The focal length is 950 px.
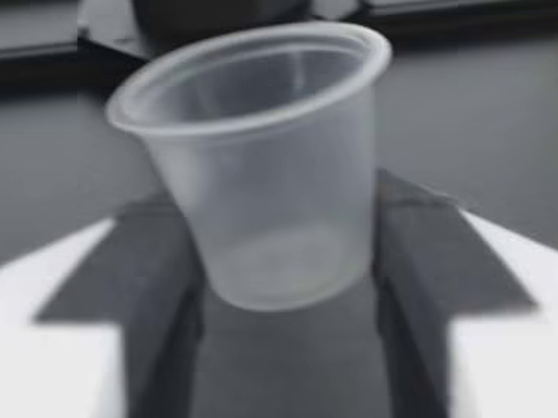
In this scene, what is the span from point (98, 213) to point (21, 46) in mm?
192

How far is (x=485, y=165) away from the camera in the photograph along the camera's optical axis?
47.6 cm

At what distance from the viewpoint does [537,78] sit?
542 mm

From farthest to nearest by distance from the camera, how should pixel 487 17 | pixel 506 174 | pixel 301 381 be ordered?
pixel 487 17
pixel 506 174
pixel 301 381

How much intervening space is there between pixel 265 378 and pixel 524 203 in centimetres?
15.5

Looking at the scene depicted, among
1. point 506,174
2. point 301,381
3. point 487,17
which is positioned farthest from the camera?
point 487,17

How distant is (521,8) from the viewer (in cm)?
60.1

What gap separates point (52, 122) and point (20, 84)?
0.215 ft

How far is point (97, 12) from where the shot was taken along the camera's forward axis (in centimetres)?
63.1

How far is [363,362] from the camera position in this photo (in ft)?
1.250

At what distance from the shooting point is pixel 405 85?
21.79 inches

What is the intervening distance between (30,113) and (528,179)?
300 mm

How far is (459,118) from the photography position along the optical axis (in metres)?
0.517

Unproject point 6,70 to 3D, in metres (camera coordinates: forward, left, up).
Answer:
(0.613, 0.176, 0.090)

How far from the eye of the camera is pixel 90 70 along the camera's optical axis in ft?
2.010

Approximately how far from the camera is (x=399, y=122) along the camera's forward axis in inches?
20.45

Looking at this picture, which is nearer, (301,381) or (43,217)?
(301,381)

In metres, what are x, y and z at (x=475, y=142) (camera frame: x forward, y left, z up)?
(0.494, -0.103, 0.035)

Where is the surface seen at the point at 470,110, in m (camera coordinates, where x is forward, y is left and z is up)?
(0.522, -0.106, 0.054)

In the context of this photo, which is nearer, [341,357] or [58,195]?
[341,357]

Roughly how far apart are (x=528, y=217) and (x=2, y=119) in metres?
0.320

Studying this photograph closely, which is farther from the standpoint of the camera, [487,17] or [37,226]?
[487,17]

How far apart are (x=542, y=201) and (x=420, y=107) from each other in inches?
4.28
